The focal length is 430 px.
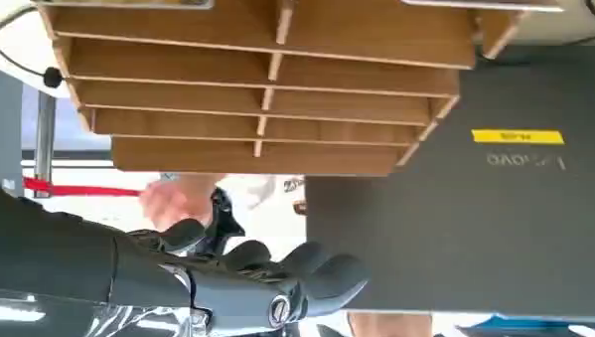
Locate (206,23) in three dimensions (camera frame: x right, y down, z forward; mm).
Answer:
(-41, -66, 188)

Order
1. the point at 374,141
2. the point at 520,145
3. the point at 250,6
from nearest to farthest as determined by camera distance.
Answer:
1. the point at 250,6
2. the point at 374,141
3. the point at 520,145

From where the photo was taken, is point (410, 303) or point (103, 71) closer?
point (103, 71)

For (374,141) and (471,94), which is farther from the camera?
(471,94)

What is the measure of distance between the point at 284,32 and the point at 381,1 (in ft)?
0.189

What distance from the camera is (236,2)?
0.637 ft

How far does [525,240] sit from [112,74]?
31.3cm

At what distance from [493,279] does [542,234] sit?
0.057 m

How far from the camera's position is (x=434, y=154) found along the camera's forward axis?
0.370m

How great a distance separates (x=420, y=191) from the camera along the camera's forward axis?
35.4cm

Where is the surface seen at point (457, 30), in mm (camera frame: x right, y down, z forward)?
(78, -69, 218)

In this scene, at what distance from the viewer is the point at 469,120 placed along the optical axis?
15.30 inches

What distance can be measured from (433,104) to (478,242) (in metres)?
0.134

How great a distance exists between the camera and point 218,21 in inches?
7.47

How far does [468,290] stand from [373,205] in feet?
0.286

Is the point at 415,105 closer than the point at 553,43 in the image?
Yes

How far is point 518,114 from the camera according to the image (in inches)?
15.59

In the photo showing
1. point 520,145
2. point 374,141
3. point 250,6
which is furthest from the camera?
point 520,145

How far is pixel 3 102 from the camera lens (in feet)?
4.337

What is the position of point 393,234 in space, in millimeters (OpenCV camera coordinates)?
(71, 49, 336)

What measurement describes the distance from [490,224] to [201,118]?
0.234 m

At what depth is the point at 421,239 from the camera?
0.336m

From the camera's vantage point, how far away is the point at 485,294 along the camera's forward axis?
0.321 meters
